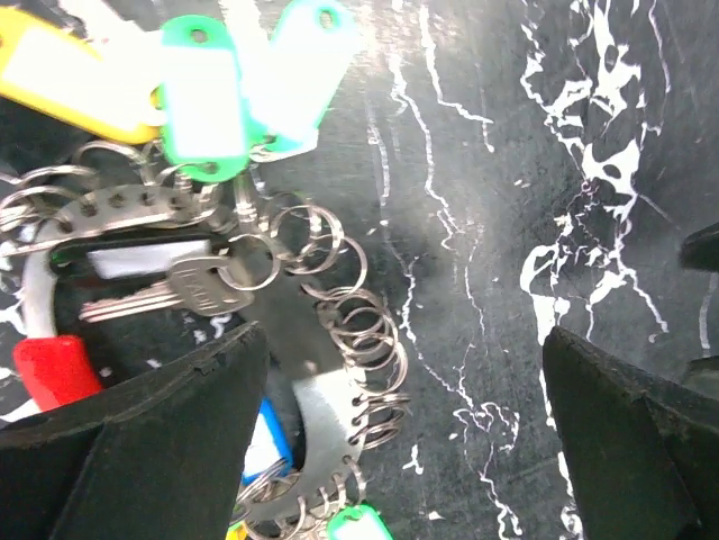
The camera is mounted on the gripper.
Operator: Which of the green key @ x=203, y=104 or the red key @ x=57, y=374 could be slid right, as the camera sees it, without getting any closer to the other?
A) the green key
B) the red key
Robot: A
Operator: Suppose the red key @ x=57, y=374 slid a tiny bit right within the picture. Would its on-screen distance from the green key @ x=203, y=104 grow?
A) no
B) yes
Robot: A
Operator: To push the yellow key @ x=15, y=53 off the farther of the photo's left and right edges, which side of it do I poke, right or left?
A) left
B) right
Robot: A
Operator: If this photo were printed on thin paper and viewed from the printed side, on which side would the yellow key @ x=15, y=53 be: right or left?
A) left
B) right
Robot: A
